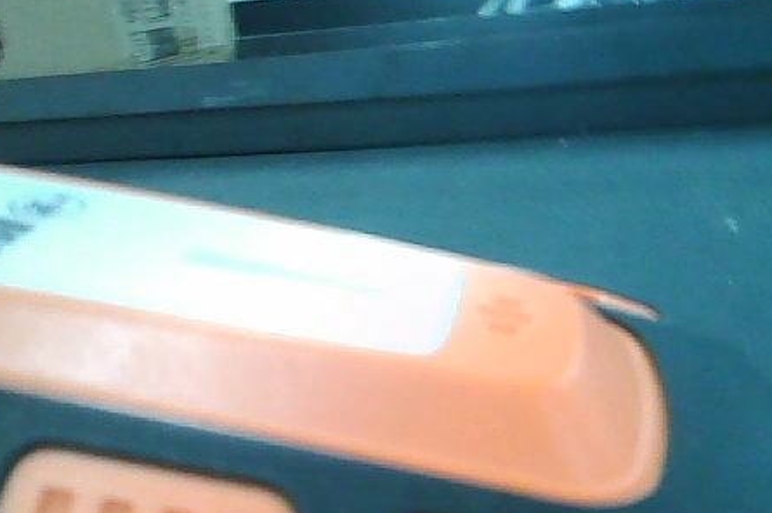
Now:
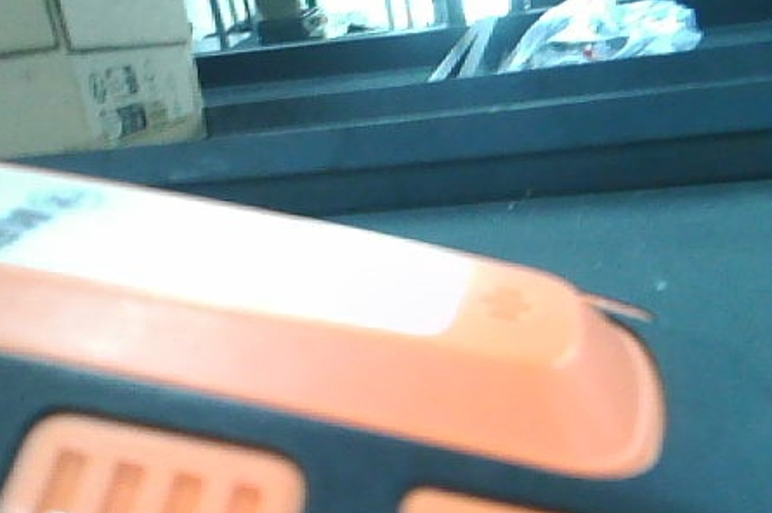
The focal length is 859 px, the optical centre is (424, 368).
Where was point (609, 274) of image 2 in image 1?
[673, 213]
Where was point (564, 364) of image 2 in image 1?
moved
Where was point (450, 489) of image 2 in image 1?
moved
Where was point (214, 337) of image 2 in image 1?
moved
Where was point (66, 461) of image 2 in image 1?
moved
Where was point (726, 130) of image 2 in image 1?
out of view
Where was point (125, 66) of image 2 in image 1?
out of view
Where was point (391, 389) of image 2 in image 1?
moved
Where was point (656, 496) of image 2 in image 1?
moved
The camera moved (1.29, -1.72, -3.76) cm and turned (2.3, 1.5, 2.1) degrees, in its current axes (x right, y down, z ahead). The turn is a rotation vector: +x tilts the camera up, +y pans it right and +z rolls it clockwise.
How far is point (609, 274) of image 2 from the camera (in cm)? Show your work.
Same point in image 1: (673, 213)
Lens distortion: small
With the camera's turn undone = (673, 213) rotated by (-2.3, -1.5, -2.1) degrees = (642, 241)
Disparity in x = 642 - 609 = 33 px
Pixels from centre = 642 - 424 = 218 px
Depth = (focal length * move right - pixels from centre * move ahead) / disparity = (859 * 1.29 - 218 * (-3.76)) / 33 = (1108.11 - (-819.68)) / 33 = 1927.79 / 33 = 58.4 cm
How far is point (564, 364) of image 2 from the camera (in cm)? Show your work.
Same point in image 1: it moved, so can't triangulate
Depth ≈ 7.4 cm
